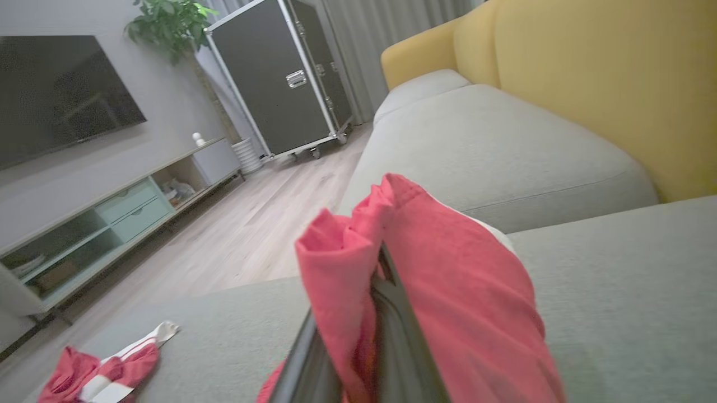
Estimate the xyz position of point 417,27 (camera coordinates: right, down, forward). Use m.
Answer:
(0.610, -2.072, 2.863)

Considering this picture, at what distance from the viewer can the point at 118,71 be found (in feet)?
7.380

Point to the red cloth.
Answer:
(448,279)

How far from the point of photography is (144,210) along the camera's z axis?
6.338ft

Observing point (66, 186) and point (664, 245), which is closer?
point (664, 245)

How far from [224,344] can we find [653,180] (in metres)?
0.671

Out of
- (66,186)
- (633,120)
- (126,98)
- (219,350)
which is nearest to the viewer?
(219,350)

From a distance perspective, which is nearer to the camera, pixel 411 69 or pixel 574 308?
pixel 574 308

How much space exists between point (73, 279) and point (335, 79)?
105.43 inches

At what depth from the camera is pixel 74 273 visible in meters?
1.615

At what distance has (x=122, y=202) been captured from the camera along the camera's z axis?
1.810 metres

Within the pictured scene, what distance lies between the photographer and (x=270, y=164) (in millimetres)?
3247

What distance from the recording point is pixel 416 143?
73.5 centimetres

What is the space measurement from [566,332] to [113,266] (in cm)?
279.9

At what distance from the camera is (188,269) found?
4.995 feet

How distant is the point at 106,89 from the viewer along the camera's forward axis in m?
2.065

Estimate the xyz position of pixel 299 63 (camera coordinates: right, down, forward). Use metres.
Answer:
(-0.477, -1.304, 2.226)

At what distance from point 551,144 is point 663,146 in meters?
0.156
